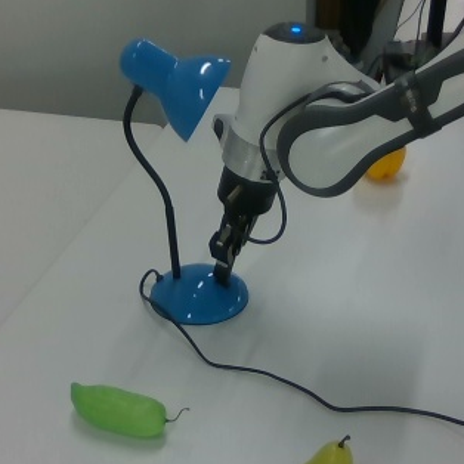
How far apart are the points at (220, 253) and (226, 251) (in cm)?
1.3
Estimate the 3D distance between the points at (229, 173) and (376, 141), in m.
0.24
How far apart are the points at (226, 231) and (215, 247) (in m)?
0.03
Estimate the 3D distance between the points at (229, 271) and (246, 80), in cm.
28.1
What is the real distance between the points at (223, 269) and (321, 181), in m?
0.28
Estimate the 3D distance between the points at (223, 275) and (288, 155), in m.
0.29
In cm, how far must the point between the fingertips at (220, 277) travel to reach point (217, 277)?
1.5
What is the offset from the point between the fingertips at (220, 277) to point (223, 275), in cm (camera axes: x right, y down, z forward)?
0.3, -0.1, -2.0
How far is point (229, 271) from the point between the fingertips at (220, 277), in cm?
2.2
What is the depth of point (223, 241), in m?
1.15
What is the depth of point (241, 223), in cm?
116.0
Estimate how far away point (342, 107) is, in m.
0.95
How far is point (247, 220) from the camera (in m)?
1.19
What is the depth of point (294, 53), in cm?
99.4
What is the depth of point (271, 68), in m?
1.01
